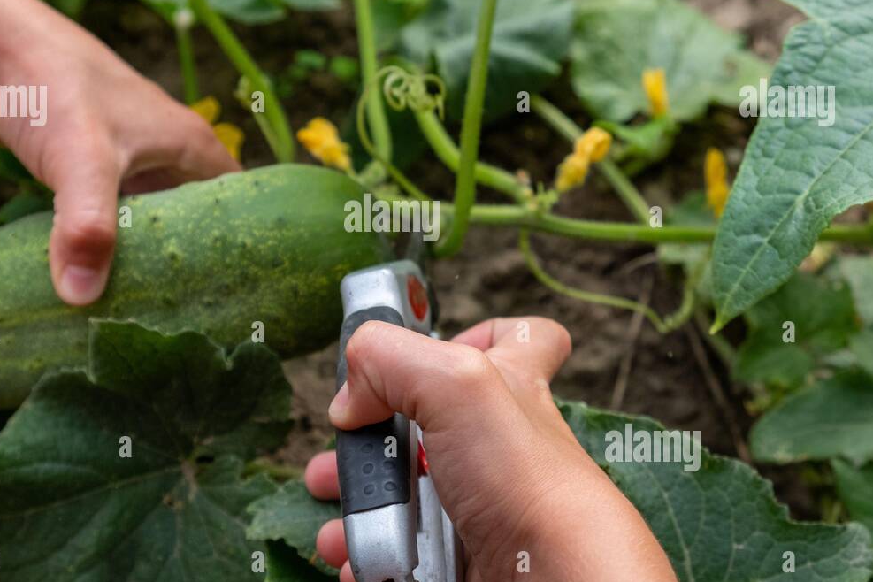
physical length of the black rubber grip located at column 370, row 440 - 6.7 centimetres
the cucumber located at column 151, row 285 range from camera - 65.9 centimetres
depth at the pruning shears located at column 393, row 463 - 54.1 centimetres
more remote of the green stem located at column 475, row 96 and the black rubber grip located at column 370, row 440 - The green stem
